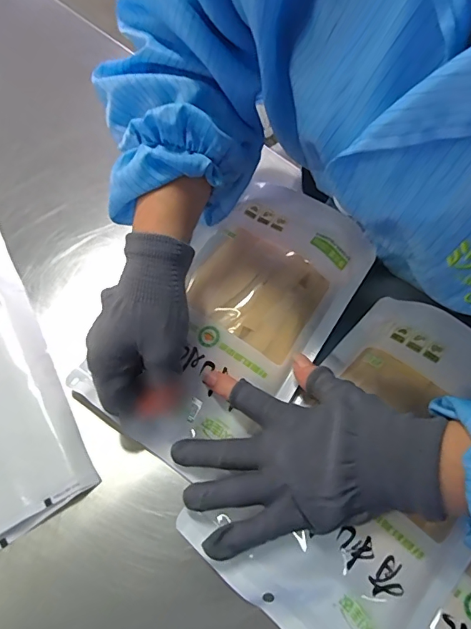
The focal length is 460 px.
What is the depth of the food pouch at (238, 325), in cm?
38.2
